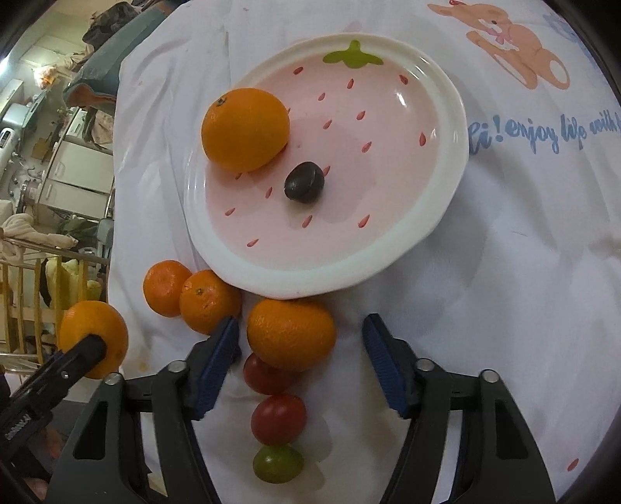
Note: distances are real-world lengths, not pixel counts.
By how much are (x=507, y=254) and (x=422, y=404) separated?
0.246ft

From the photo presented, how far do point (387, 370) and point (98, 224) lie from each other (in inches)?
83.81

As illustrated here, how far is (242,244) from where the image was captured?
0.154m

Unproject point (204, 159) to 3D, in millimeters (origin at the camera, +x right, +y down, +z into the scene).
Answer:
(-80, -82, 177)

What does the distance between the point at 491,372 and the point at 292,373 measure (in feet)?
0.322

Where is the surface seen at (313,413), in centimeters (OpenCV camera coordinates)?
(0.7, 9.1, 11.9)

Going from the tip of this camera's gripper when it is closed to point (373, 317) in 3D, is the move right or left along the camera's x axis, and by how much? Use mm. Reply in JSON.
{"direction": "right", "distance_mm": 33}

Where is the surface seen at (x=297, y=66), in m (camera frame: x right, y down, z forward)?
(-0.003, -0.157, 0.151)

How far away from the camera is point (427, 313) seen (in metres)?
0.100

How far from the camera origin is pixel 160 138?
23.3 centimetres

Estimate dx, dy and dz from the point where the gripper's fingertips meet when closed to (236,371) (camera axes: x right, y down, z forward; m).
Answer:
(-0.046, 0.041, 0.018)

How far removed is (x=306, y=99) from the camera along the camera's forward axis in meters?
0.158

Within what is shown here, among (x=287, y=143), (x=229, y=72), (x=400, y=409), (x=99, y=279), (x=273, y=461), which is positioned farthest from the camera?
(x=99, y=279)

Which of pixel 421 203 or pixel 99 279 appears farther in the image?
pixel 99 279

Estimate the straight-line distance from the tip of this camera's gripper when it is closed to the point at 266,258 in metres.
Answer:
0.044

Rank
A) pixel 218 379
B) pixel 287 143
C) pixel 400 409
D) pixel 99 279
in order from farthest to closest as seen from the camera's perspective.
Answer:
pixel 99 279 > pixel 287 143 > pixel 218 379 > pixel 400 409

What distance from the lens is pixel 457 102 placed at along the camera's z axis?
82 mm

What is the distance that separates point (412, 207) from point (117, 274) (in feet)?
0.909

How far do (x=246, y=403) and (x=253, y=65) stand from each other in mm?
298

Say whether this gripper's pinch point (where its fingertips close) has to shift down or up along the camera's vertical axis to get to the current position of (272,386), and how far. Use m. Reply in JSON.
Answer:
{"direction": "down", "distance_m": 0.035}

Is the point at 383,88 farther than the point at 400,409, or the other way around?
the point at 383,88

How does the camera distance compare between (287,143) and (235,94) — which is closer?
(235,94)

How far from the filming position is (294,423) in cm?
11.1

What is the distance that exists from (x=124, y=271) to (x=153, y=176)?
0.358 feet

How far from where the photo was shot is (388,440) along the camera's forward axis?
0.094 m

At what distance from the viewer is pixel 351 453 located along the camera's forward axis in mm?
102

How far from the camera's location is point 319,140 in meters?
0.148
